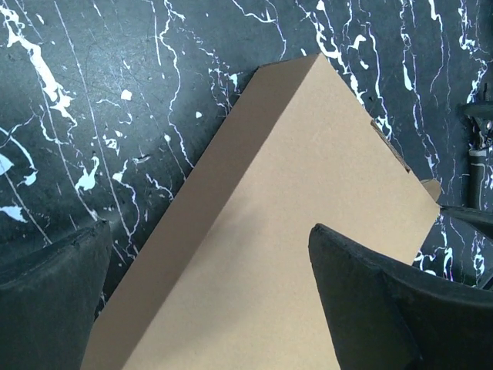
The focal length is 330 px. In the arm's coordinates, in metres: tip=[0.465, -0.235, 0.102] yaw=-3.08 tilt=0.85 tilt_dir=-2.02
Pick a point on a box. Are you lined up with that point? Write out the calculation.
Box: pixel (214, 307)
Where the gripper would land, going straight down: (151, 197)
Offset right in the picture ≈ 0.015 m
Offset up in the picture ≈ -0.053 m
Picture right, in the arm's axes = (cos(yaw), sin(yaw)) = (cos(-3.08), sin(-3.08)) = (-0.998, -0.062)
Picture up, in the arm's axes = (-sin(yaw), cos(yaw)) = (0.062, -0.998)
Move = offset right × picture right + offset up × picture up = 0.015 × (-0.998, -0.062) + (-0.053) × (0.062, -0.998) = (-0.018, 0.052) m
New position = tip + move = (0.465, -0.235) + (-0.018, 0.052) = (0.447, -0.183) m
Distance to move = √((-0.018)² + 0.052²) = 0.055 m
Lined up (within 0.02 m)? 0.055 ≥ 0.02, so no
